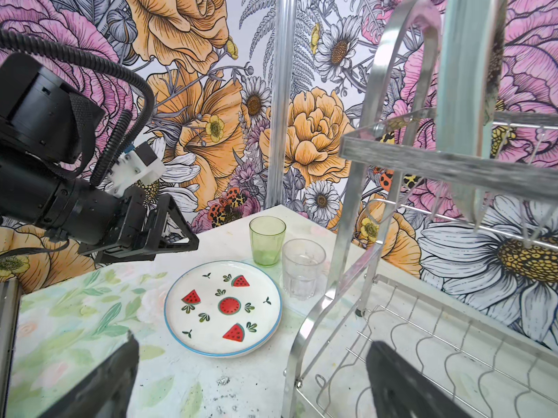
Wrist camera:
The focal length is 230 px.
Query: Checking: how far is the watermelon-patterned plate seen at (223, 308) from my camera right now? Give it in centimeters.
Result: 40.3
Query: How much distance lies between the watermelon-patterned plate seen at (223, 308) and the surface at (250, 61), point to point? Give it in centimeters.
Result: 59.7
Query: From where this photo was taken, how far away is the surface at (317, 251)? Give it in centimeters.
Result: 47.8
